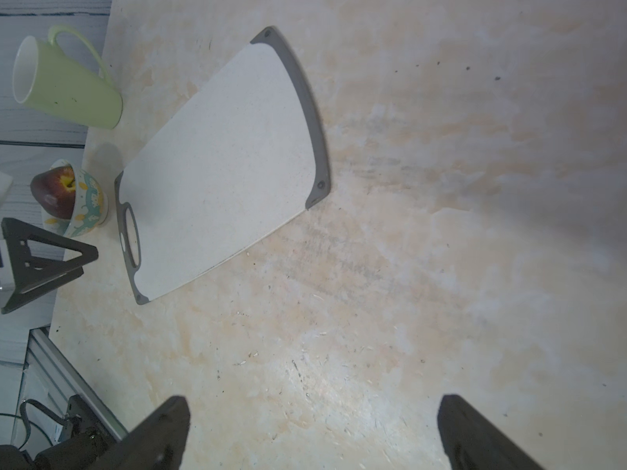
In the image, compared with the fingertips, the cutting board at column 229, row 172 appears higher.
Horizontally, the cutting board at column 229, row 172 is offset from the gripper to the left.
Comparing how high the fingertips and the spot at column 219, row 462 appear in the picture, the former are higher.
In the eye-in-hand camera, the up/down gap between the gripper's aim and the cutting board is 19 mm up.
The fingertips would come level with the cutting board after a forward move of 250 mm.
